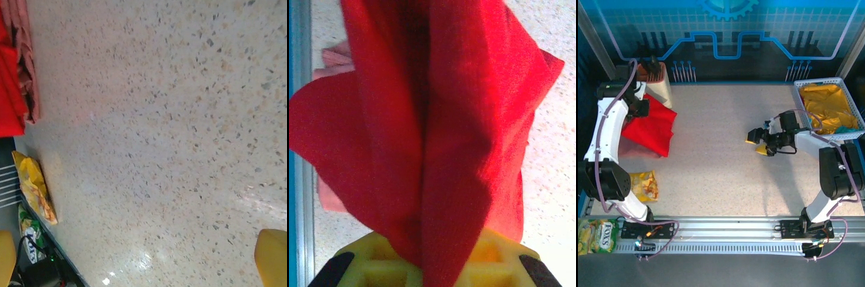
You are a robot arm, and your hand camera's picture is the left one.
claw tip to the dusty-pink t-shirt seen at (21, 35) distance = 15 in.
